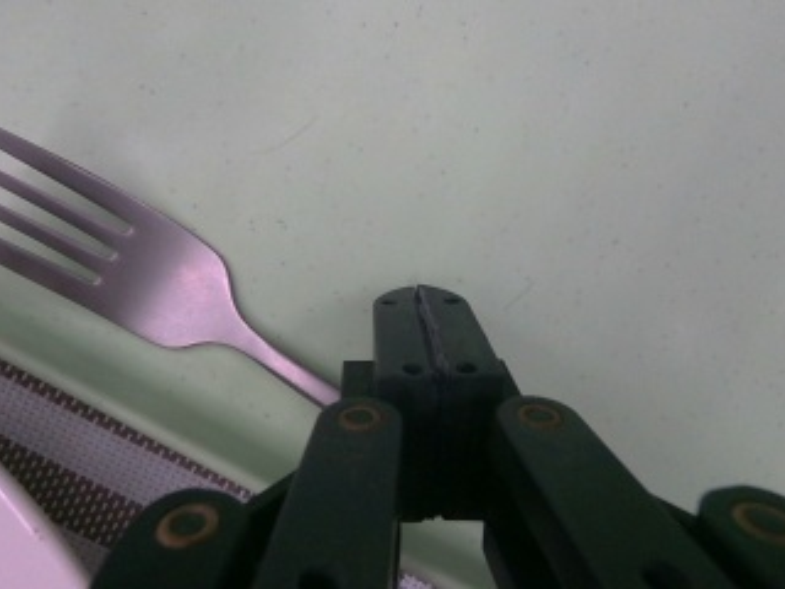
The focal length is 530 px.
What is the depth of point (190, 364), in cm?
10.9
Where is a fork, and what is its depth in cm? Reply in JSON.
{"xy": [150, 283], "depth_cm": 10.8}
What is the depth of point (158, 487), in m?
0.112
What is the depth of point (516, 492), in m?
0.064
